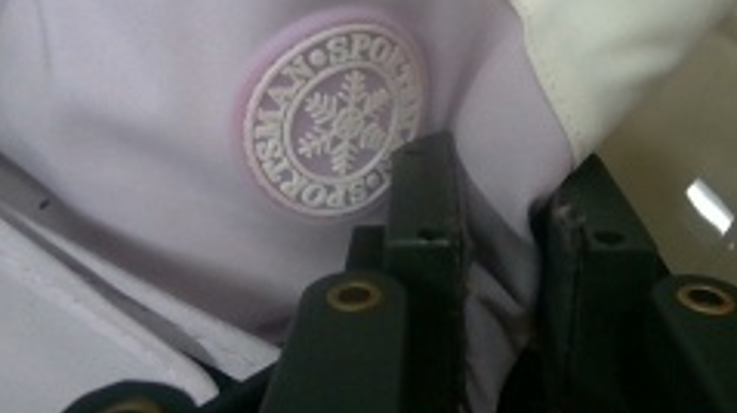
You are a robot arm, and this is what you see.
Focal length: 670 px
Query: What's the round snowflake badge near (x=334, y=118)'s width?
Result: 1.9 centimeters
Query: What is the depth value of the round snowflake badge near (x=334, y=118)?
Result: 8.4 centimeters
